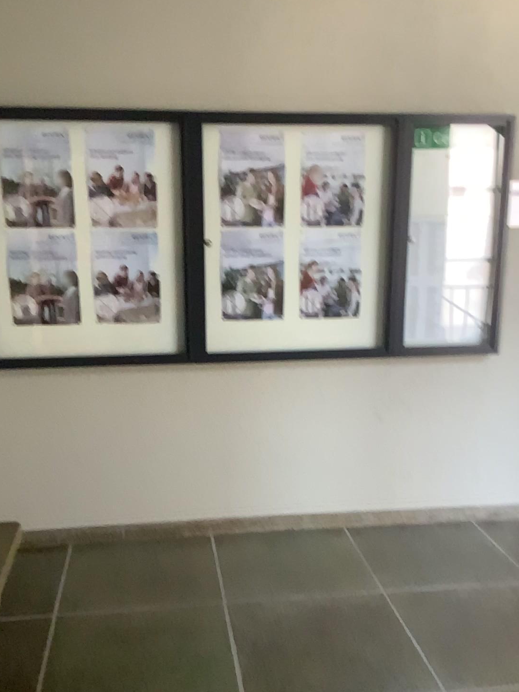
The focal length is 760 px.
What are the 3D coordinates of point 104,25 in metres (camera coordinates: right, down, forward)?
(-0.66, -1.36, 3.26)

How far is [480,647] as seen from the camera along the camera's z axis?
2.76 metres

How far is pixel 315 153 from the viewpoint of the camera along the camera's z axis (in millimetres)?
3489

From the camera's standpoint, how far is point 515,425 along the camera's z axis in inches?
153

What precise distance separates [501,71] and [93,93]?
1.86 meters

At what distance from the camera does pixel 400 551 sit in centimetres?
354

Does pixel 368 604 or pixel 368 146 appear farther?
pixel 368 146

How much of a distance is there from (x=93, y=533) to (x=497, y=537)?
1963 mm

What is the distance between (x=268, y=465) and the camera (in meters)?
3.74

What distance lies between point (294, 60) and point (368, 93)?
373mm

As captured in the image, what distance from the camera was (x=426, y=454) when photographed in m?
3.85

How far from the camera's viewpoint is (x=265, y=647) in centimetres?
277

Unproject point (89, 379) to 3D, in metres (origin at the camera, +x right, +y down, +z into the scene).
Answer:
(-0.79, 0.16, 3.53)

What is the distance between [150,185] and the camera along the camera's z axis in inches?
134

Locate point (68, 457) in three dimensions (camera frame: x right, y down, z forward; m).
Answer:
(-0.91, 0.53, 3.58)

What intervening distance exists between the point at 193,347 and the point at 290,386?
1.68 ft

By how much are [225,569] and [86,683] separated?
934 mm

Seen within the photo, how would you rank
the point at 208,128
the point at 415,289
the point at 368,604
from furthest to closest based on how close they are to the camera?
the point at 415,289
the point at 208,128
the point at 368,604

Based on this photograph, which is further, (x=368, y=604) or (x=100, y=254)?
(x=100, y=254)

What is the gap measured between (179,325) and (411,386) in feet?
3.92

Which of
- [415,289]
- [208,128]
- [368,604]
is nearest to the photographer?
[368,604]

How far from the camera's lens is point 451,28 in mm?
3476
